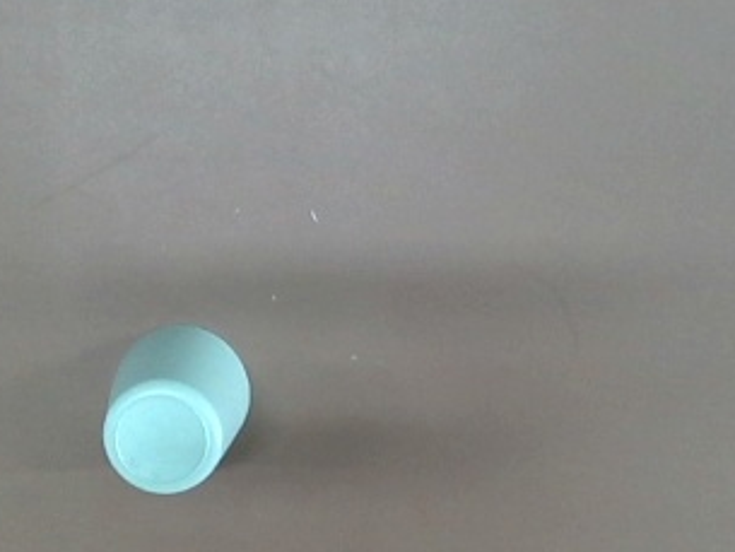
depth of the spot at pixel (x=596, y=177): 50.9 cm
camera range to the spot at pixel (x=234, y=49): 48.3 cm
the spot at pixel (x=283, y=507) camera depth: 52.2 cm
the spot at pixel (x=545, y=100) camera distance: 50.1 cm
Euclidean the spot at pixel (x=10, y=232)–the spot at pixel (x=596, y=177): 31.2 cm
3D dist the spot at pixel (x=545, y=100) to the spot at pixel (x=283, y=507): 26.3 cm
